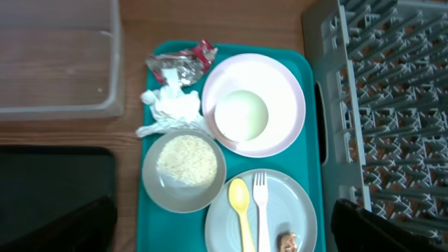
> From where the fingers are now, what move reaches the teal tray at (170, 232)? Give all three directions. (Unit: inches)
left: 3.3, then down: 9.2, then forward: 6.9
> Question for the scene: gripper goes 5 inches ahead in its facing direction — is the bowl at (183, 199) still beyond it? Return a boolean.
True
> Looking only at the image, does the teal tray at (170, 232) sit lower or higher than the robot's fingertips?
Lower
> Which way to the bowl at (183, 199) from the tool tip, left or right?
left
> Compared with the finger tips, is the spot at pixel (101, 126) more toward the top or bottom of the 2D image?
Top
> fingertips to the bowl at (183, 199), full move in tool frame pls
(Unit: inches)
left: 2.5, then down: 7.3, then forward: 7.8
